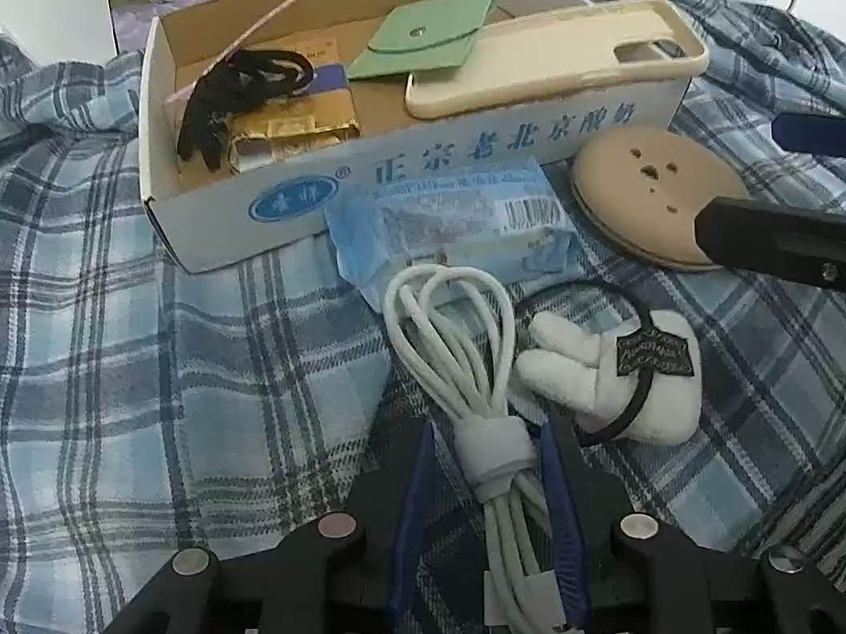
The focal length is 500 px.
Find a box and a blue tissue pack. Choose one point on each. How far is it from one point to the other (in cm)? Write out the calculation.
Box: at (221, 217), depth ~ 14.1 cm
Blue tissue pack: at (498, 221), depth ~ 15.0 cm
Offset across the image ~ 8.9 cm
Depth offset = 15.0 - 14.1 = 0.9 cm
Distance = sqrt(offset across the image**2 + depth offset**2) = sqrt(8.9**2 + 0.9**2) = 8.9 cm
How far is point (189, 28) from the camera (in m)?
0.216
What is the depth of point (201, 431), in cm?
11.3
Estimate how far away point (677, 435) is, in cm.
11.5
